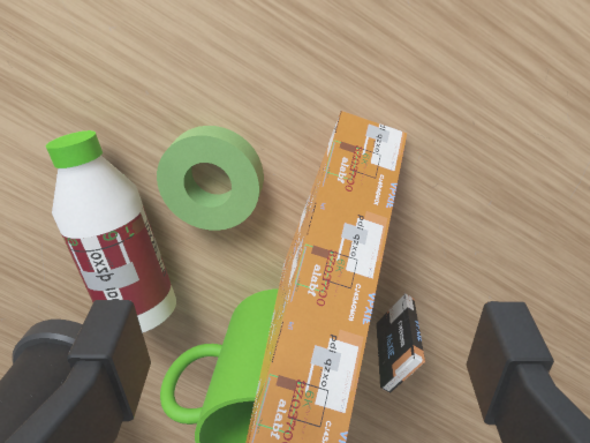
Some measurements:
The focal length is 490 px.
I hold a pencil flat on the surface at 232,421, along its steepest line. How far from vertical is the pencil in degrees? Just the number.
0

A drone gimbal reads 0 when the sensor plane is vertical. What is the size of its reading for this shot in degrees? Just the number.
60

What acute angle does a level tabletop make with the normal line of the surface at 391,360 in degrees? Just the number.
0

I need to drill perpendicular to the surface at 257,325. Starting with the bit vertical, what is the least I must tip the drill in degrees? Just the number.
90

